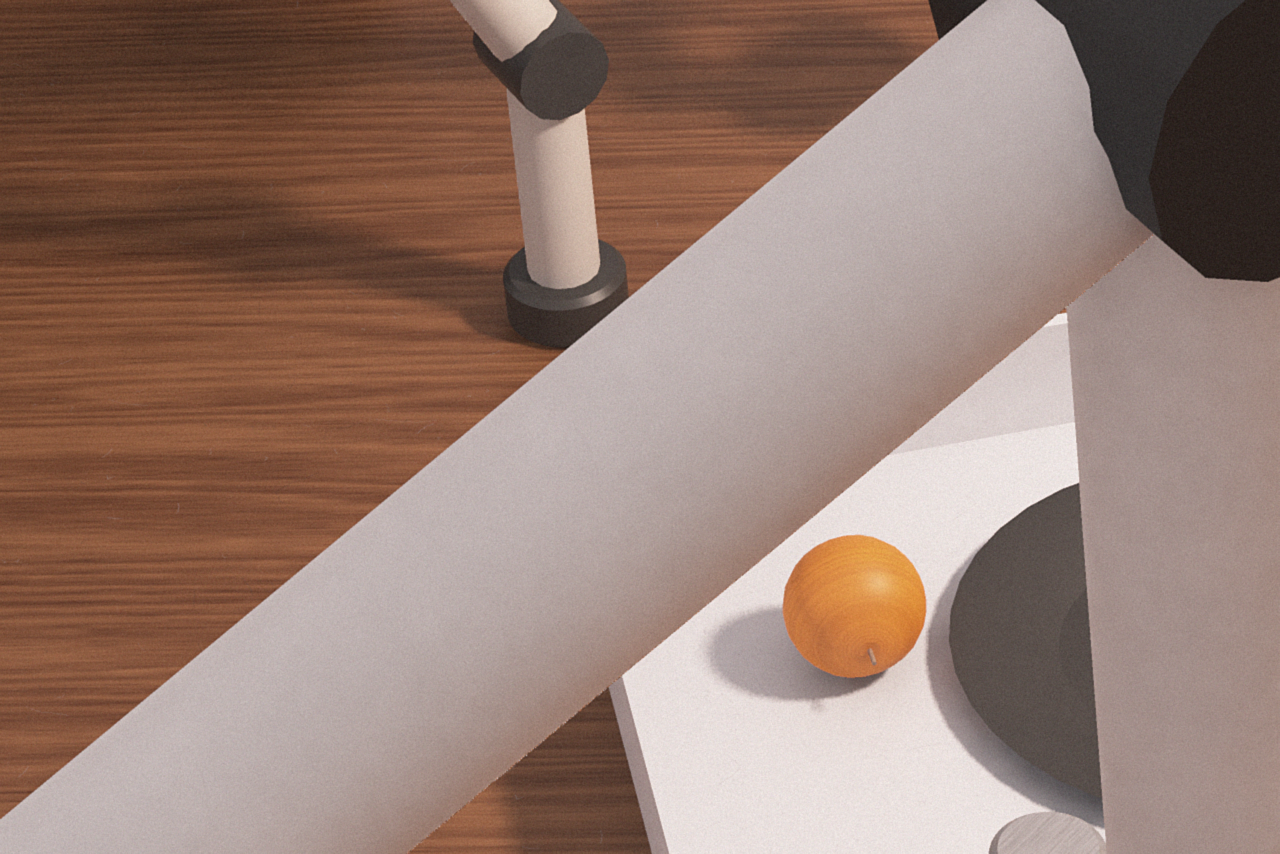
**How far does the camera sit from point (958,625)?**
Approximately 1.88 m

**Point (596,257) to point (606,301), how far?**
Approximately 0.03 m

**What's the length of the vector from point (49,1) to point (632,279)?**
Approximately 0.53 m

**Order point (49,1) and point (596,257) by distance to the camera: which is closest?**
Point (596,257)

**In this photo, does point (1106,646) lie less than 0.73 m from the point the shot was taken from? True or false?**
False

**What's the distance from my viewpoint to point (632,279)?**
Approximately 2.16 m

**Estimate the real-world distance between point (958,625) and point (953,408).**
Approximately 0.17 m

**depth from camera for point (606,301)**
Approximately 2.10 m

